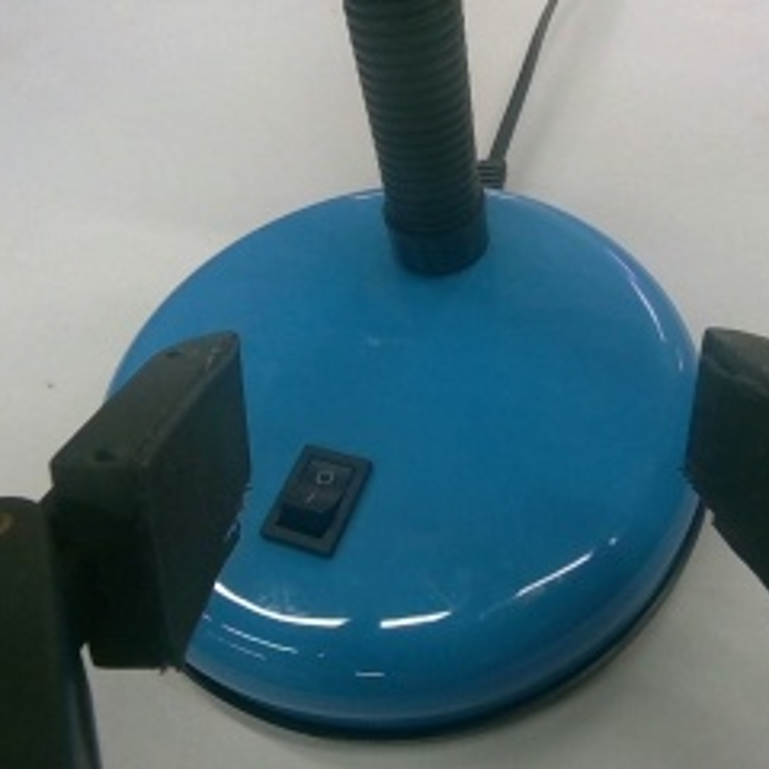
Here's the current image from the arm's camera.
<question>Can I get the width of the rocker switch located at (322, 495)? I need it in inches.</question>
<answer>around 0.6 inches</answer>
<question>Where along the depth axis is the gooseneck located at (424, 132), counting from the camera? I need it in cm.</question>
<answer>around 14.3 centimeters</answer>
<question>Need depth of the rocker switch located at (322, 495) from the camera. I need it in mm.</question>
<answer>around 133 millimeters</answer>
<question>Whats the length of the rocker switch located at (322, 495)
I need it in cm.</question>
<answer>around 2.1 centimeters</answer>
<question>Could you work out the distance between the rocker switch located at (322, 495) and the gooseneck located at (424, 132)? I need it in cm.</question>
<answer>around 7.6 centimeters</answer>
